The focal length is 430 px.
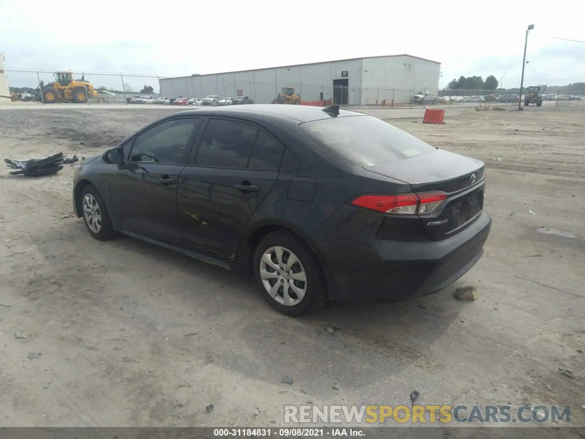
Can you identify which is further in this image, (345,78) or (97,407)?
(345,78)

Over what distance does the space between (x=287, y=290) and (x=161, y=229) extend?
5.45 ft

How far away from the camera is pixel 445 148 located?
42.8ft

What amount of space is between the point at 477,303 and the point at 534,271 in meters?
1.08

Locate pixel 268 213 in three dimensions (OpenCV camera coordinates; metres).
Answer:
(-0.19, -0.05, 3.44)

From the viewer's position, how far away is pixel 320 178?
3.24 meters

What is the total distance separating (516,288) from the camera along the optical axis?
4062mm

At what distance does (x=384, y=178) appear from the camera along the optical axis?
305cm

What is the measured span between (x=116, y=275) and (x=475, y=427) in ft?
11.6

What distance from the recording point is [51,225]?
5.96 metres

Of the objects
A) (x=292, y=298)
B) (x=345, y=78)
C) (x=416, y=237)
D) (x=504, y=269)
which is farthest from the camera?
(x=345, y=78)

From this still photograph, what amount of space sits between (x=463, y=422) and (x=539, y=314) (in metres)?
1.57

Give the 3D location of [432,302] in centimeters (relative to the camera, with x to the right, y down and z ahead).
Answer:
(126, 74, 386)

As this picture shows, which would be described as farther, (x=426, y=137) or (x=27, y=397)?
(x=426, y=137)

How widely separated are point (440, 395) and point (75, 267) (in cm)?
383

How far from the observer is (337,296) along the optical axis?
10.8ft

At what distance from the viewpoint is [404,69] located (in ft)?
214

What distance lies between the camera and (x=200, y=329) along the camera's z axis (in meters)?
3.46

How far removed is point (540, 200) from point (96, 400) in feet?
23.0

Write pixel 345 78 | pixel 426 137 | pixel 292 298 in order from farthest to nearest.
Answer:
1. pixel 345 78
2. pixel 426 137
3. pixel 292 298

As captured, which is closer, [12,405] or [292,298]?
[12,405]

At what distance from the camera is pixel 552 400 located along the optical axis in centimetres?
266

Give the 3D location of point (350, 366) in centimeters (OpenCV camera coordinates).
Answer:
(40, 102, 300)
